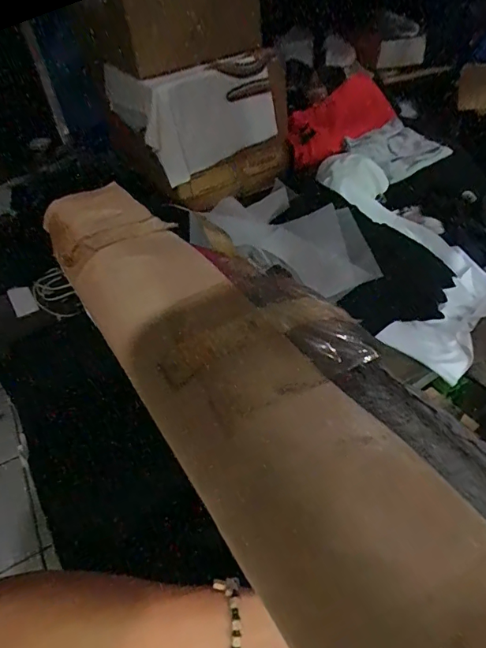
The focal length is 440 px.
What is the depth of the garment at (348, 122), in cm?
122.9
